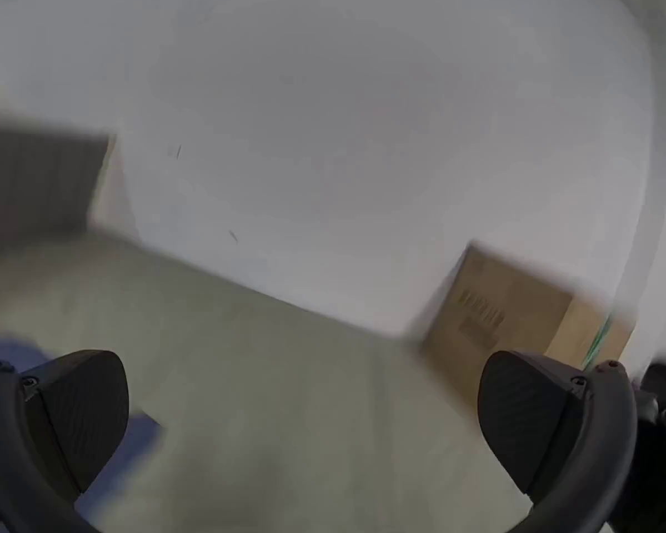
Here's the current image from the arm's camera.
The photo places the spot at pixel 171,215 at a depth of 107.7 centimetres.
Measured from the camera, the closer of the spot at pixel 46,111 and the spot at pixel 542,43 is the spot at pixel 46,111.
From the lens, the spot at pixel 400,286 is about 132.5 centimetres away.
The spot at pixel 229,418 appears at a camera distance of 54.3 centimetres.
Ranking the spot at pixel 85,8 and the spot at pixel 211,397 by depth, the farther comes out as the spot at pixel 85,8.
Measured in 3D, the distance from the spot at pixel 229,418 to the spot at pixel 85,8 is 160.1 centimetres.
